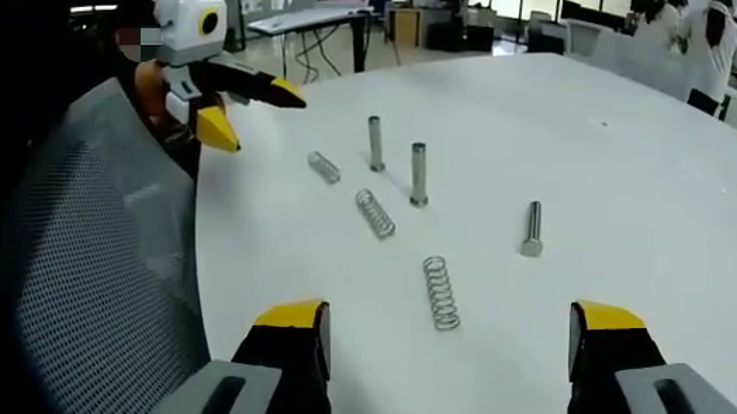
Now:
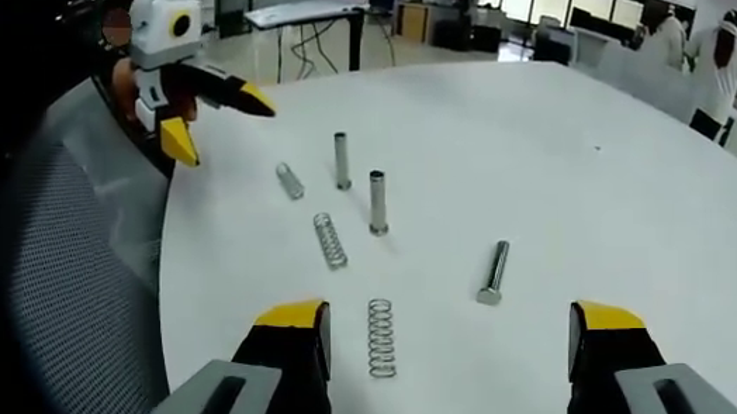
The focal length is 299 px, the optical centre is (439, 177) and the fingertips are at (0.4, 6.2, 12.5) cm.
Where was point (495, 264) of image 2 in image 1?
[532, 220]
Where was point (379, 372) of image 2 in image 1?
[441, 325]
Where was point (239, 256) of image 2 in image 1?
[283, 238]
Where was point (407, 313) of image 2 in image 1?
[459, 269]
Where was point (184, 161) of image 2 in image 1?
[224, 147]
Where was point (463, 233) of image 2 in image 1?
[496, 199]
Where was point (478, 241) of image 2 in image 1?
[511, 205]
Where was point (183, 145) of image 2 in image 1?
[223, 131]
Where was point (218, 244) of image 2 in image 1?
[255, 232]
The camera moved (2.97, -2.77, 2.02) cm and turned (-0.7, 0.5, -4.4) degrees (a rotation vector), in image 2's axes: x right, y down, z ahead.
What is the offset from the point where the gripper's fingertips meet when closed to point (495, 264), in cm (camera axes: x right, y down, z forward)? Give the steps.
Same point in image 1: (532, 220)
Lens distortion: small
Without the rotation = (532, 220) rotated by (0.7, -0.5, 4.4) degrees = (526, 223)
Parallax in y = 223 − 264 = -41 px
Pixels from centre = 223 − 177 = 46 px
Depth = (focal length × move down − pixels from centre × move ahead) / parallax = (299 × (-2.77) − 46 × 2.02) / (-41) = (-828.23 − 92.92) / (-41) = -921.15 / (-41) = 22.5 cm
Right of the camera ≈ 4.4 cm
Down from the camera ≈ 6.8 cm
From the fingertips = (right, down, depth) − fingertips = (4.4, 6.8, 22.5) − (0.4, 6.2, 12.5) = (4.0, 0.6, 10.0) cm
Between the fingers? no
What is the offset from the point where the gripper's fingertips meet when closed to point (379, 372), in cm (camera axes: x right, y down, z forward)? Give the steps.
Same point in image 1: (441, 325)
Lens distortion: too large to triangulate
Depth by eye ≈ 14.9 cm
Right of the camera ≈ -3.6 cm
Down from the camera ≈ 11.7 cm
From the fingertips = (right, down, depth) − fingertips = (-3.6, 11.7, 14.9) − (0.4, 6.2, 12.5) = (-4.0, 5.5, 2.4) cm
Between the fingers? no
